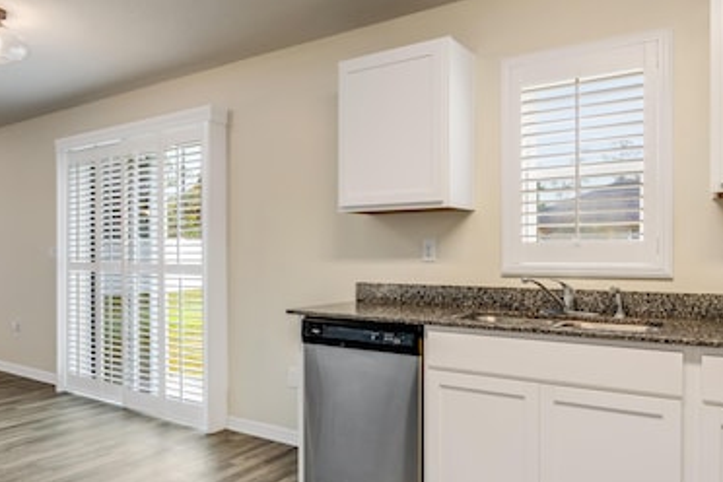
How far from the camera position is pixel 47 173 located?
17.7 feet

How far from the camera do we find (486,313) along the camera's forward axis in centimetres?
287

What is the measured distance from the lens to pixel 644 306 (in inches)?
104

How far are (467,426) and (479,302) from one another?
28.7 inches

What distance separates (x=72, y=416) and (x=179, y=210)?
1.74 meters

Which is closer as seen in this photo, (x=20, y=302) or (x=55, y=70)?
(x=55, y=70)

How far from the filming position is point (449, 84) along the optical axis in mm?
2828

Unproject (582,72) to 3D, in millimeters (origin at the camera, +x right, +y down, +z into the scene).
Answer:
(998, -762, 2782)

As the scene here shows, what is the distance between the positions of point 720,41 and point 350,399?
2.05 meters

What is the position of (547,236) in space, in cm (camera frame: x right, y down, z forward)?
(87, -2, 287)

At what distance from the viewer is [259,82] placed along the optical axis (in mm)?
3967

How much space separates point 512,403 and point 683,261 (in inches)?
38.2

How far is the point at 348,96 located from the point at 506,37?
0.83 metres

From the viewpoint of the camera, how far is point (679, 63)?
2611mm

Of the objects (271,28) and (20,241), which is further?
(20,241)

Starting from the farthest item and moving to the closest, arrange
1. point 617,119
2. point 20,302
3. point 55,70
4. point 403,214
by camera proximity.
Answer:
1. point 20,302
2. point 55,70
3. point 403,214
4. point 617,119

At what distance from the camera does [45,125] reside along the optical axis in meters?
5.44

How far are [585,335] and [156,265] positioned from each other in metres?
3.19

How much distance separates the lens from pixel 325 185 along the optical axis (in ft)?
12.0

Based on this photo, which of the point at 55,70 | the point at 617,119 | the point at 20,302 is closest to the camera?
the point at 617,119

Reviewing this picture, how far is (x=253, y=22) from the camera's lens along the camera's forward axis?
3383 mm

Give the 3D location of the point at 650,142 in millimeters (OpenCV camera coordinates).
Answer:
(1239, -420, 2642)

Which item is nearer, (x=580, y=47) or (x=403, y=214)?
(x=580, y=47)
